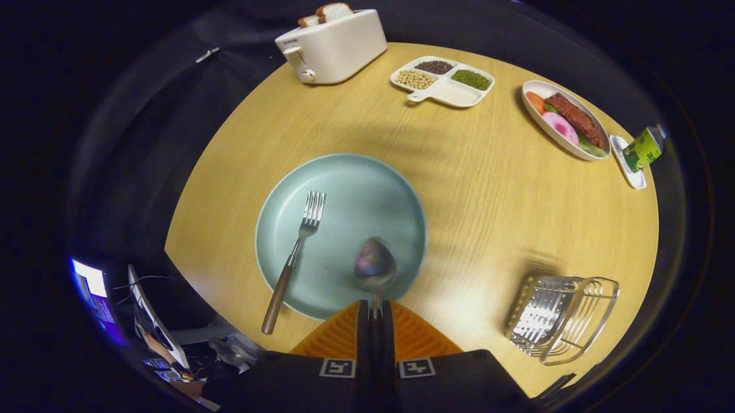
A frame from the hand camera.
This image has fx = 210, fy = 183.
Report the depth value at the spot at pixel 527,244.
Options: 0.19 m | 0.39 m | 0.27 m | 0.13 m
0.19 m
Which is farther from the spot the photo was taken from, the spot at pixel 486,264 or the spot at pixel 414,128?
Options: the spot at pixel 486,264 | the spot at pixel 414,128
the spot at pixel 414,128
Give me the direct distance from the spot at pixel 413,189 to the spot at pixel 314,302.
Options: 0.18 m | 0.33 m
0.18 m
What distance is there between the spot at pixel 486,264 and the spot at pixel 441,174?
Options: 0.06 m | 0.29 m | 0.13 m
0.13 m
